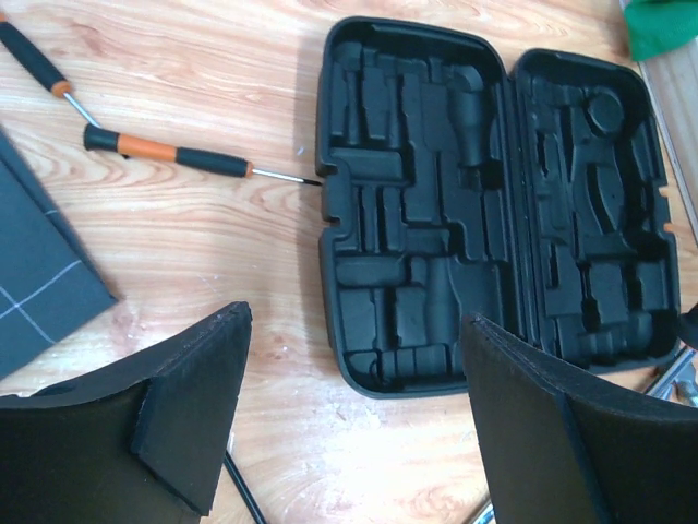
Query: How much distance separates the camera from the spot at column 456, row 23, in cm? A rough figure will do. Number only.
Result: 35
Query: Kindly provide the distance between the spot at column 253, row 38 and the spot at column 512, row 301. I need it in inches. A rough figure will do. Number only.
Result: 10
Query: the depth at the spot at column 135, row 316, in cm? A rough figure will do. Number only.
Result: 25
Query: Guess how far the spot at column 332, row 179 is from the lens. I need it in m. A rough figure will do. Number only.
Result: 0.26
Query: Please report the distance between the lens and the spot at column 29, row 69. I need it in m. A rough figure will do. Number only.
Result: 0.24
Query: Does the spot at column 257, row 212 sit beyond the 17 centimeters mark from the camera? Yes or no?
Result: yes
